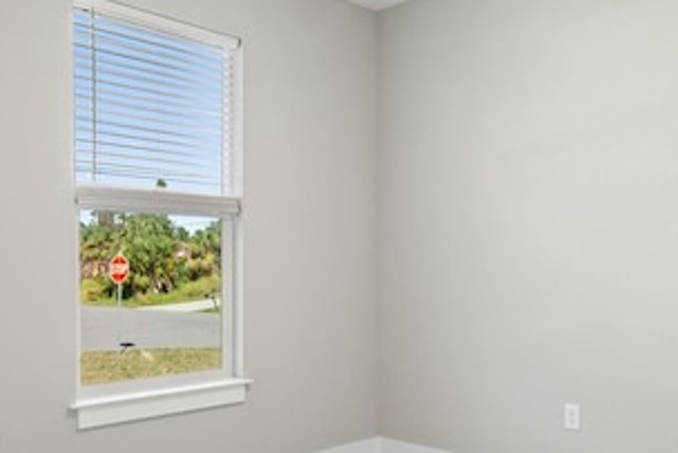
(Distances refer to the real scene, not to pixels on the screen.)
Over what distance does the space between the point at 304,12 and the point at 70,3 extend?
4.43 feet

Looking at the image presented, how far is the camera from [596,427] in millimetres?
3260

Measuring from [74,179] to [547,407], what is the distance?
8.06 ft

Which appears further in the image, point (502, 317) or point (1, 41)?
point (502, 317)

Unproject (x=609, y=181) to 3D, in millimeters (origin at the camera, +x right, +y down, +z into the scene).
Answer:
(1269, -204, 3285)

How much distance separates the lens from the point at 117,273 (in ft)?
10.5

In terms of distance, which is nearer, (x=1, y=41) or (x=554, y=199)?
(x=1, y=41)

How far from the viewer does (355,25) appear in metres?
4.28

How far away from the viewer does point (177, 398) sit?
328 cm

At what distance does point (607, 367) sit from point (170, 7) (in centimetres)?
264

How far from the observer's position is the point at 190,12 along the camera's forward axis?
3.45m

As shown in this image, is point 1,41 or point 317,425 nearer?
point 1,41

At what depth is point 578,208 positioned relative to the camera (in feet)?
11.1

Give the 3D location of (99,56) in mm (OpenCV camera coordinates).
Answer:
(-1042, -733, 3175)

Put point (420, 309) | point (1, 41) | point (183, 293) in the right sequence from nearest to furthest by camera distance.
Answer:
point (1, 41)
point (183, 293)
point (420, 309)

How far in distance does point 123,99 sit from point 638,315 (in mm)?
2530

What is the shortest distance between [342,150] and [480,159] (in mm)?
819

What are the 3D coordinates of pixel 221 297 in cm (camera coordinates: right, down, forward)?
(-59, 37, 361)

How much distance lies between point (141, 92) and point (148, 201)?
0.50 metres

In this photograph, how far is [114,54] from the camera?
3.23 metres

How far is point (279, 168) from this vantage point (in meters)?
3.81

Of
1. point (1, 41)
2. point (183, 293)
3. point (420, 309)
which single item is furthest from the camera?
point (420, 309)

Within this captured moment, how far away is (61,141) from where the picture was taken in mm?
2981
